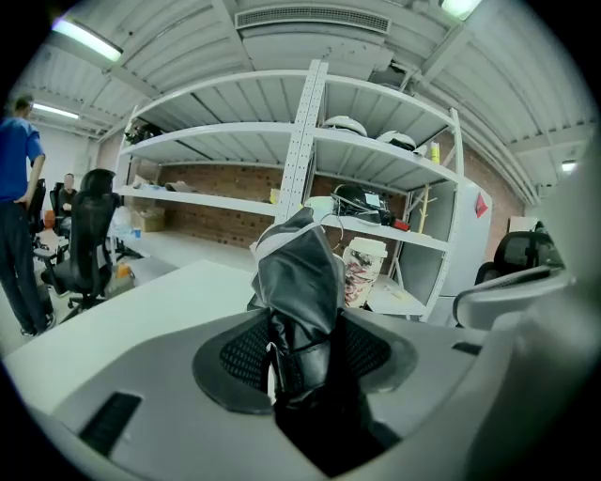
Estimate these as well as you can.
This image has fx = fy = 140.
- So how far away from us is the black folded umbrella near (x=299, y=272) in this picture?
- 9.6 cm
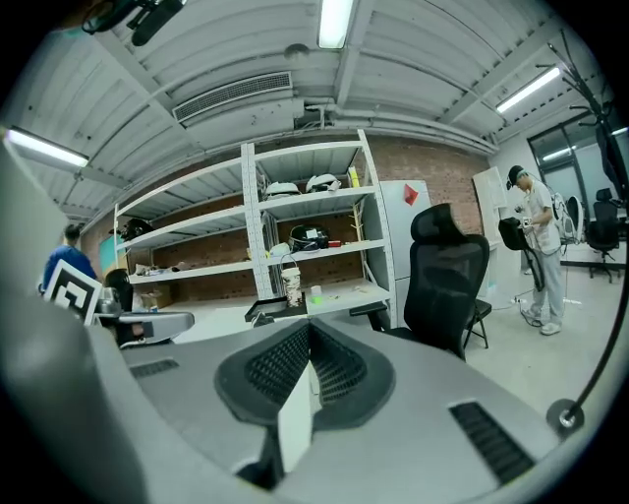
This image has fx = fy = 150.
- So how far away from us is the point at (x=260, y=307) in this picture?
- 80.0 cm
